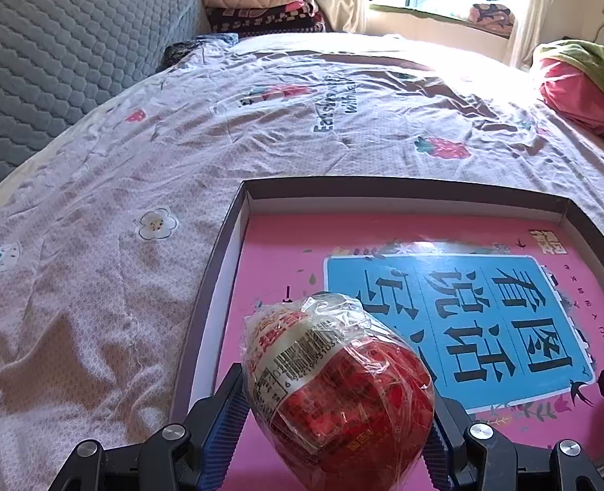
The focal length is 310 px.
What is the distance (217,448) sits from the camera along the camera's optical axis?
7.1cm

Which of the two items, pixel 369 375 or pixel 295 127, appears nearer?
pixel 369 375

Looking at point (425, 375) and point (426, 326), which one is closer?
point (425, 375)

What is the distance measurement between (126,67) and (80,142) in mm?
564

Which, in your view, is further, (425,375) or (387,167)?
(387,167)

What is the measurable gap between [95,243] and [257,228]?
141 mm

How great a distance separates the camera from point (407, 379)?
0.08m

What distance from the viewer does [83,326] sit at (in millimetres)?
165

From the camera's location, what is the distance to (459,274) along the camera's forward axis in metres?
0.19

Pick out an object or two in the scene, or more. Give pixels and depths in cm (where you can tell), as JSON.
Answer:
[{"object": "red egg", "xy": [336, 403], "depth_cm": 7.2}, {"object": "grey quilted headboard", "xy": [40, 56]}, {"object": "tray", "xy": [402, 189], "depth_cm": 23.9}, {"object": "pale sheet", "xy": [80, 255], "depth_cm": 21.4}, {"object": "pink book", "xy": [280, 255], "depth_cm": 21.6}]

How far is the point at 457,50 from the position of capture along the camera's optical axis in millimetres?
1111

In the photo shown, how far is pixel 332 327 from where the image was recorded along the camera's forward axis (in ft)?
0.28

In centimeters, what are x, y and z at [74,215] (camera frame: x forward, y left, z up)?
(25.9, 23.1, 3.9)

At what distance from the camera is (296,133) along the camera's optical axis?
36.0cm

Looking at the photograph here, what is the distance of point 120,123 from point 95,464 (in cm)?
52.2

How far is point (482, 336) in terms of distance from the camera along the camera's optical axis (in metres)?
0.15

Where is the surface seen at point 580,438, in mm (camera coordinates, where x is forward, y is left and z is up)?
(95, -150, -99)

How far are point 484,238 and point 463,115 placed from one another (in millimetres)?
319
